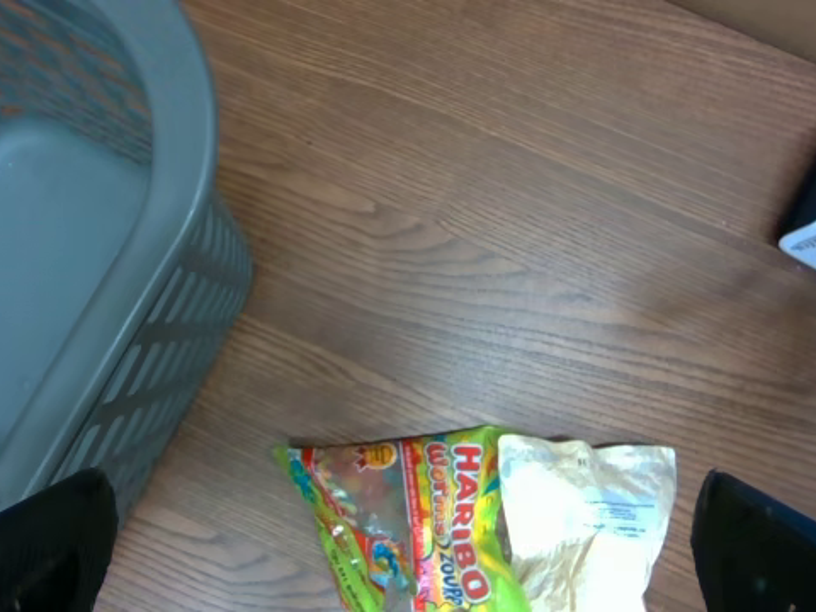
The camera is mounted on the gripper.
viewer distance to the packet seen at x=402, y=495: 39 centimetres.
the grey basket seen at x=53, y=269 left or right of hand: Left.
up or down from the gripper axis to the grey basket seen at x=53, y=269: Down.
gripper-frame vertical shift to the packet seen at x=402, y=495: 22 centimetres down.
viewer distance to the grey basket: 43 centimetres.
